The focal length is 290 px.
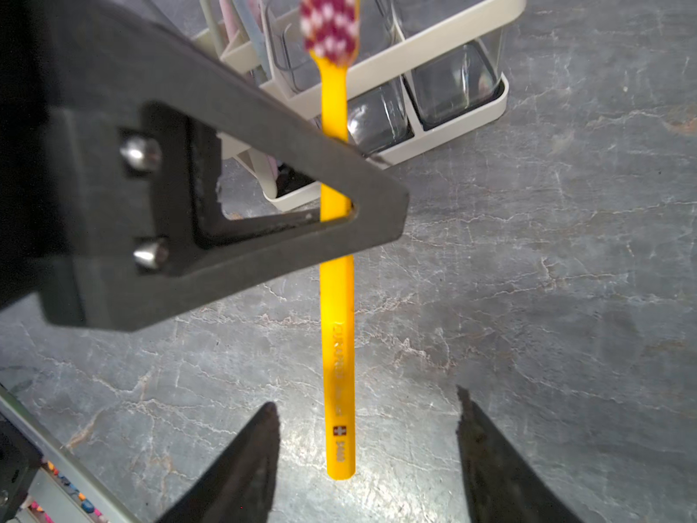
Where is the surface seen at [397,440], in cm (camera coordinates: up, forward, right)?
(-11.5, 20.3, 3.5)

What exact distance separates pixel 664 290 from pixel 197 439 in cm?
35.6

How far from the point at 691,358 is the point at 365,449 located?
20.8cm

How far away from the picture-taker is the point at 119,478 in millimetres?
269

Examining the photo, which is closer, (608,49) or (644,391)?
(644,391)

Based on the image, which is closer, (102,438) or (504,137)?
(504,137)

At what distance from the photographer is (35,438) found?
0.314 metres

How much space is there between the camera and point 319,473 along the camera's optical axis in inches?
8.46

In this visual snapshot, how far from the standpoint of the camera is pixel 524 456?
177 millimetres

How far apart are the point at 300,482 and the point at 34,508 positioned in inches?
10.61

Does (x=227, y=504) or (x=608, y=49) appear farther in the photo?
(x=608, y=49)

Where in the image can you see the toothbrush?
(338, 316)

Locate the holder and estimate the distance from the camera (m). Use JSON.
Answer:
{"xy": [455, 125], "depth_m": 0.236}

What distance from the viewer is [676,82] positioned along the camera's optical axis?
202 millimetres

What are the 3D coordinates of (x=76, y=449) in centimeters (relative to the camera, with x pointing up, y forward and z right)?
(-16.2, 29.4, -25.2)

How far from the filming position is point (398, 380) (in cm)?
21.3

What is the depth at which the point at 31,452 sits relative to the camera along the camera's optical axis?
0.307 m

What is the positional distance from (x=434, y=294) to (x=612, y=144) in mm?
170

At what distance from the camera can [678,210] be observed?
182mm
